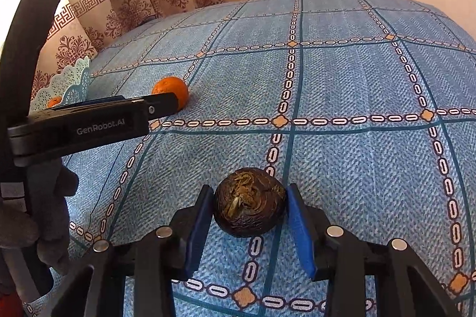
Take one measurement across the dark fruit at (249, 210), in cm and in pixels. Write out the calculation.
True size ≈ 3.8 cm
Opposite edges: (249, 167), (249, 237)
Size in the image = 237 - 167 = 70 px
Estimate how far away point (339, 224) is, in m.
0.113
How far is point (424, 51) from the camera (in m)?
0.187
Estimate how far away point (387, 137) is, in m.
0.139
